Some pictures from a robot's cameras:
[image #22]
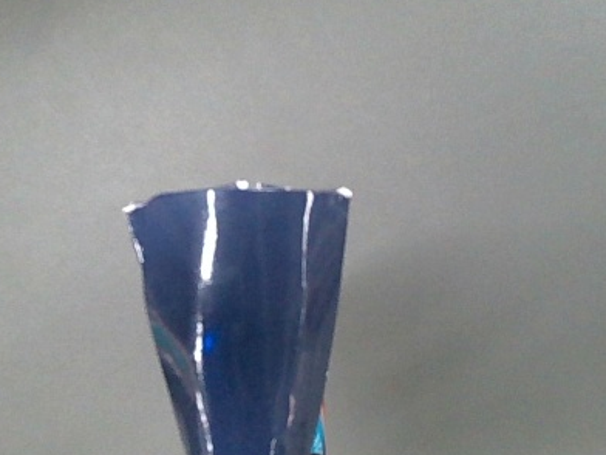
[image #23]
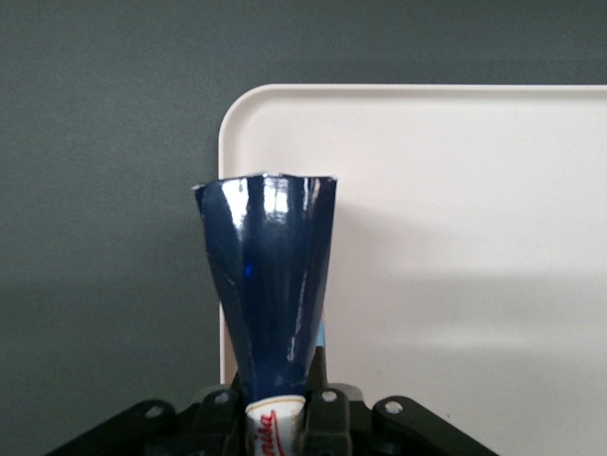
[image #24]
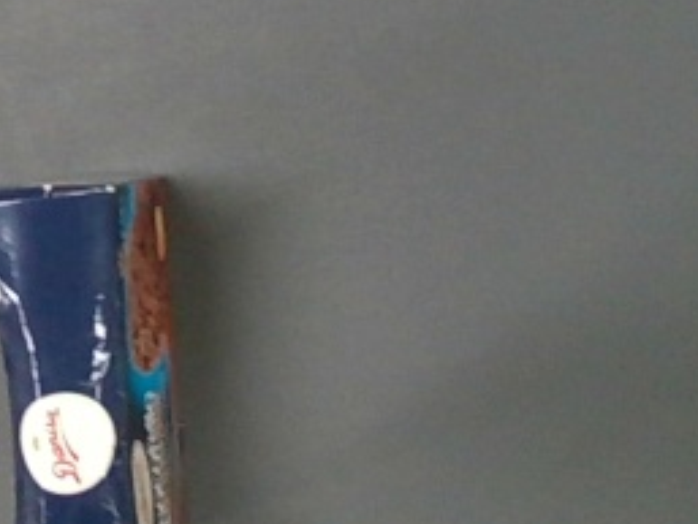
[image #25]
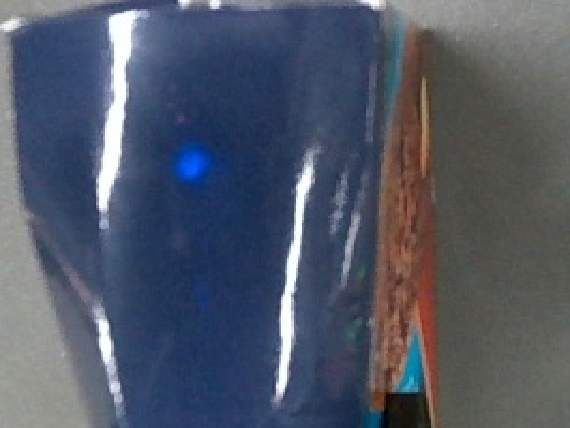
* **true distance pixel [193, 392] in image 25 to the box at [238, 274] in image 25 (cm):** 1.5
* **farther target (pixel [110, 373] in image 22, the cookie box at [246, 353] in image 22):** pixel [110, 373] in image 22
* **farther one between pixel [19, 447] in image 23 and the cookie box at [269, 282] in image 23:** pixel [19, 447] in image 23
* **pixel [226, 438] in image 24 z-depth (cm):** 41.2
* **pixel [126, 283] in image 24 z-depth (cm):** 29.6
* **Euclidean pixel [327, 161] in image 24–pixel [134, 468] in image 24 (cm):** 14.7
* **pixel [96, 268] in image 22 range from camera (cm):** 51.0
